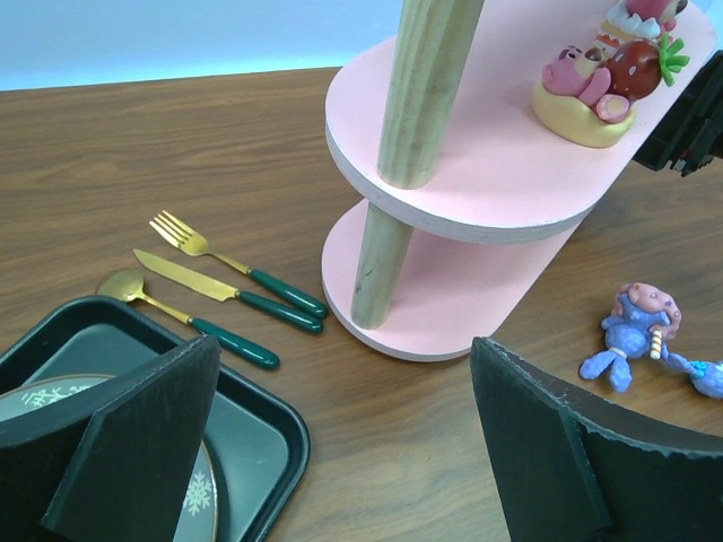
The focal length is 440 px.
[INFO] camera proximity pixel (87, 107) vs pixel (702, 369): Pixel (702, 369).
[INFO] camera proximity pixel (282, 36) vs pixel (41, 274): Pixel (41, 274).
[INFO] camera proximity pixel (318, 97) vs pixel (250, 344): Pixel (250, 344).
[INFO] distance camera to pixel (375, 412): 35 cm.
